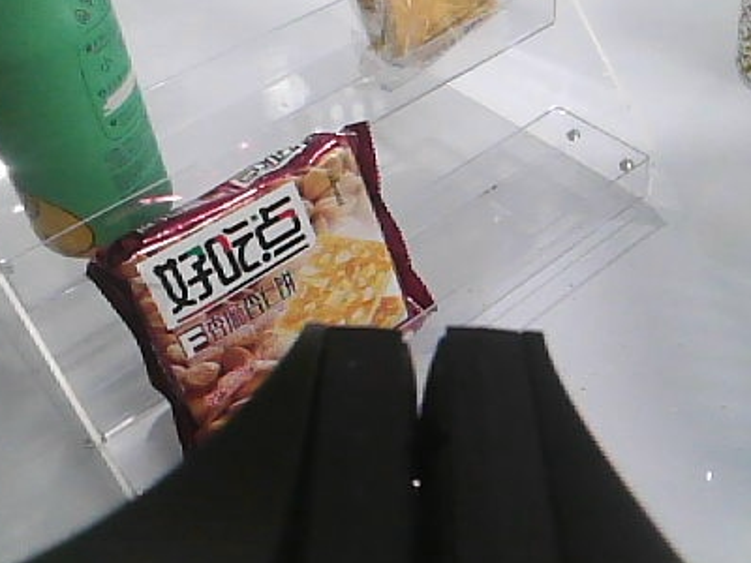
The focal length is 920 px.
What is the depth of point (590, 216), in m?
0.571
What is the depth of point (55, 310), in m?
0.546
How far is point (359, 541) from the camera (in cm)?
7.6
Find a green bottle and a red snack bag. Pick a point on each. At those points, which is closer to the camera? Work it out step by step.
Green bottle: at (36, 45), depth ≈ 35.6 cm
Red snack bag: at (291, 244), depth ≈ 42.8 cm
Compare the depths: 35.6 < 42.8
Answer: green bottle
